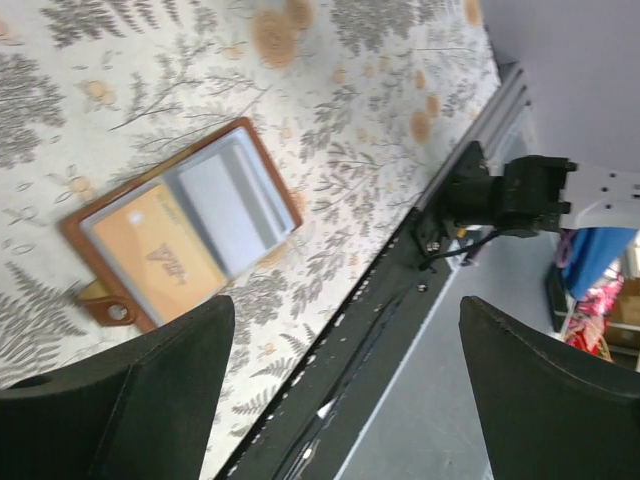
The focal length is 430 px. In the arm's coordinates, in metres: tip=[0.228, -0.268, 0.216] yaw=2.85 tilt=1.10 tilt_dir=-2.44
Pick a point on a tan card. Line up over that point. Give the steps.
Tan card: pixel (148, 237)
Going straight down, the gripper lands at: (135, 267)
Gap right in the picture ≈ 0.008 m
Gap up in the picture ≈ 0.020 m
Picture right, in the arm's axes = (cos(yaw), sin(yaw)) = (cos(2.85), sin(2.85)) = (-0.958, 0.287)
Picture up, in the arm's axes = (-sin(yaw), cos(yaw)) = (-0.287, -0.958)
Move = gap right · picture right + gap up · picture up = 0.008 · (-0.958, 0.287) + 0.020 · (-0.287, -0.958) = (-0.013, -0.017) m
New position = tip + move = (0.228, -0.268) + (-0.013, -0.017) = (0.215, -0.285) m
Length of the move = √((-0.013)² + (-0.017)²) = 0.021 m
Already lined up (within 0.02 m)? 0.021 ≥ 0.02, so no
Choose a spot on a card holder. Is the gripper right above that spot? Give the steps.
Card holder: pixel (180, 229)
Going straight down, the gripper lands at: (135, 267)
Gap right in the picture ≈ 0.030 m
Gap up in the picture ≈ 0.026 m
Picture right, in the arm's axes = (cos(yaw), sin(yaw)) = (cos(2.85), sin(2.85)) = (-0.958, 0.287)
Picture up, in the arm's axes = (-sin(yaw), cos(yaw)) = (-0.287, -0.958)
Move = gap right · picture right + gap up · picture up = 0.030 · (-0.958, 0.287) + 0.026 · (-0.287, -0.958) = (-0.036, -0.016) m
New position = tip + move = (0.228, -0.268) + (-0.036, -0.016) = (0.192, -0.284) m
Length of the move = √((-0.036)² + (-0.016)²) = 0.039 m
Lined up (within 0.02 m)? 0.039 ≥ 0.02, so no
